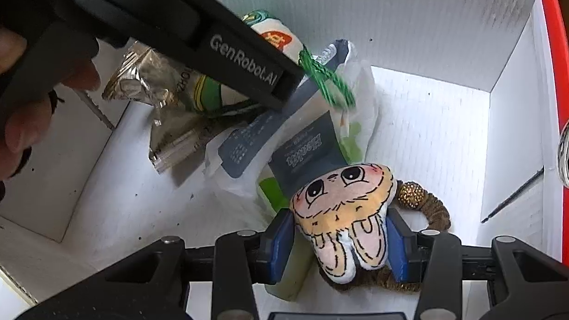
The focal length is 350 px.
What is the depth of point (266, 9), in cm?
22.8
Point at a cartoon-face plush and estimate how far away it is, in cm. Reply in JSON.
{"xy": [339, 210], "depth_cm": 13.1}
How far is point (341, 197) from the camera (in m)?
0.14
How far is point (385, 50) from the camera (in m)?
0.23
